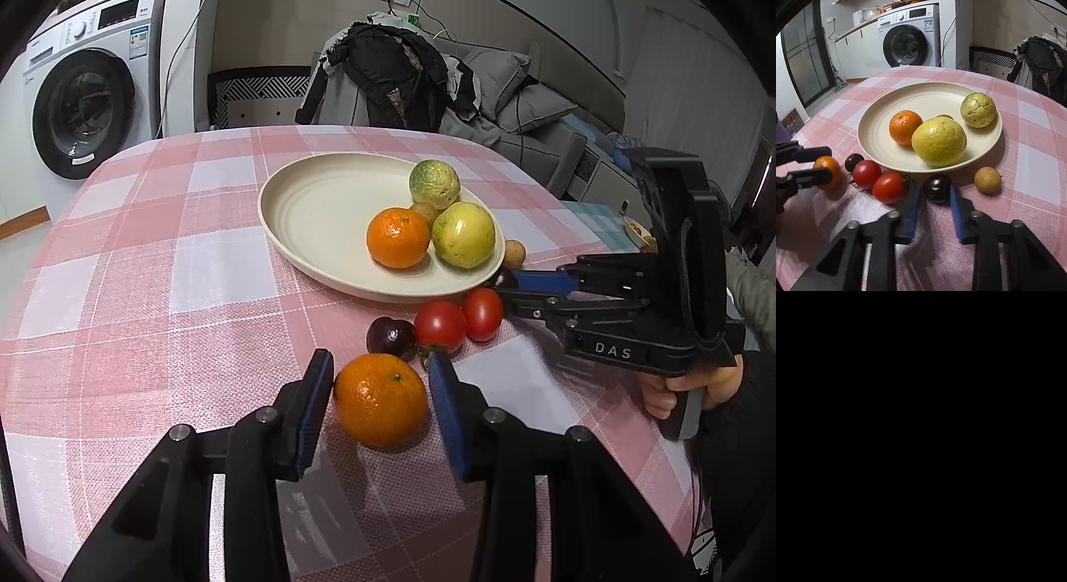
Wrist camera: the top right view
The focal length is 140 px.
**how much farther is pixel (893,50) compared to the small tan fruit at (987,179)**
It's 933mm deeper.

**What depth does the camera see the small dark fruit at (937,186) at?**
111mm, roughly.

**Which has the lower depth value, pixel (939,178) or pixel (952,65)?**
It looks like pixel (939,178) is nearer.

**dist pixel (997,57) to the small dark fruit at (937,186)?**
I get 1538mm.

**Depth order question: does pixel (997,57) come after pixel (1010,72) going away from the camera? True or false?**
true

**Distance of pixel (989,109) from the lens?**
The depth is 145mm.

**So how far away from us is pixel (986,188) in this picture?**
Its depth is about 108mm.

